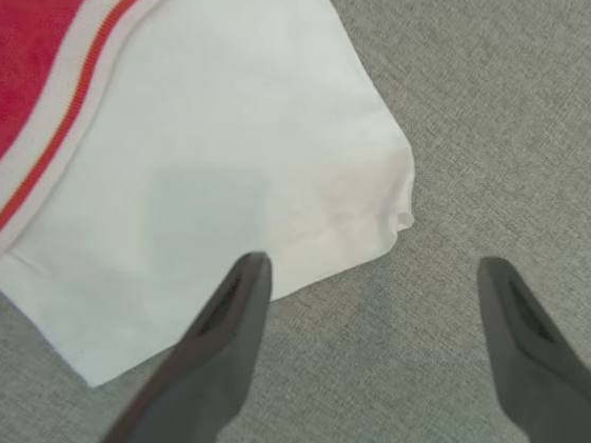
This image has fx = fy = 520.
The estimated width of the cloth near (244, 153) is 9.5cm.
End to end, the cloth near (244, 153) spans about 13.8cm.
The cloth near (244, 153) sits 17.1cm from the camera.
